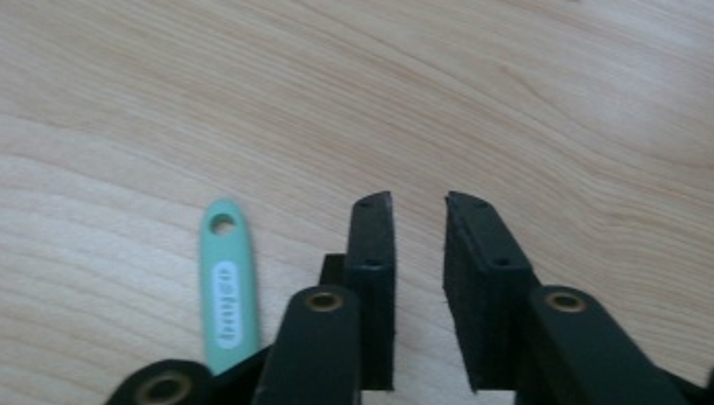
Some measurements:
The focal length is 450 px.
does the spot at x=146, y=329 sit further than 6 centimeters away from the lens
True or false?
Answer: true
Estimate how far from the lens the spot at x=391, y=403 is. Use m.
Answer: 0.127 meters
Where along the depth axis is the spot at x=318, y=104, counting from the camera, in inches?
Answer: 6.5 inches
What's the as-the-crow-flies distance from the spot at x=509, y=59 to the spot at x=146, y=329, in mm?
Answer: 164 millimeters
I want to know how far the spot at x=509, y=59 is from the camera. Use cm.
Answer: 18.3 centimeters
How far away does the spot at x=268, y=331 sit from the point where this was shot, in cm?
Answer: 13.2 centimeters
